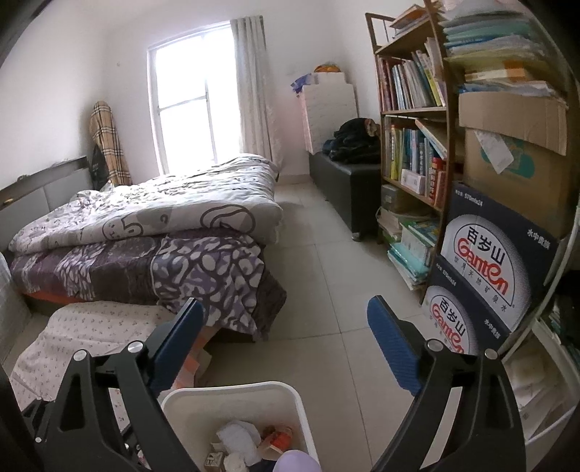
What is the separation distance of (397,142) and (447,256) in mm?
534

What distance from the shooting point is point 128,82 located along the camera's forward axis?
5.727 feet

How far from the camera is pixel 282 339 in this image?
0.678 meters

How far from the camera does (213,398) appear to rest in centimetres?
28.8

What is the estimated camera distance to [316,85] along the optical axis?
157.3cm

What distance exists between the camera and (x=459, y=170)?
1.597ft

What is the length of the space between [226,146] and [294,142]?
780mm

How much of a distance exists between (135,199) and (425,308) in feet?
5.014

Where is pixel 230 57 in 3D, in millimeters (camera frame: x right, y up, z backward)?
(-625, 2058, -1835)

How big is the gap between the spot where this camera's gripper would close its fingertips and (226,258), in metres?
0.398

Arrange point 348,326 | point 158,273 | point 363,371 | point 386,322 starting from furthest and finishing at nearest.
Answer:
point 348,326 → point 363,371 → point 158,273 → point 386,322

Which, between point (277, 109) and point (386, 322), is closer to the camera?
point (386, 322)

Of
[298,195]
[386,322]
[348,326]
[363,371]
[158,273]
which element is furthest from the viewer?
[298,195]

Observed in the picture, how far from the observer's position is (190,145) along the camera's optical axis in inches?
90.95

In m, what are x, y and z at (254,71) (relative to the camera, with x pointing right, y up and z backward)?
(-0.321, 1.766, -1.828)

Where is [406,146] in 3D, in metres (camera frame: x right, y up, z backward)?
(0.501, 0.389, -0.766)

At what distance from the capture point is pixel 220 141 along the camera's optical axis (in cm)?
230.4

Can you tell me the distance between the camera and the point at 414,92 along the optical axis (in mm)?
536

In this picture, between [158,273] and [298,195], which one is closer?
[158,273]

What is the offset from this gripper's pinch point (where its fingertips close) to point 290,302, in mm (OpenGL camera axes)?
(17, -198, -702)

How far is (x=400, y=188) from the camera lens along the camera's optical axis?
2.824 feet

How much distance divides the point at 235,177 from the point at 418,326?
41.07 inches

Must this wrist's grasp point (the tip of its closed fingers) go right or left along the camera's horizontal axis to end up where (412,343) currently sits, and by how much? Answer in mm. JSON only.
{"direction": "right", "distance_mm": 49}

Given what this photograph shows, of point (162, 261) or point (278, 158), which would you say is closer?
point (162, 261)

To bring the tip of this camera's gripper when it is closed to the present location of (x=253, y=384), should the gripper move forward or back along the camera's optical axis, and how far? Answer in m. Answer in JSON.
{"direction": "forward", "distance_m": 0.163}

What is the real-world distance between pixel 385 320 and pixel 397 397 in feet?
1.868

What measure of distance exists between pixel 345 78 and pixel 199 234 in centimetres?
202.6
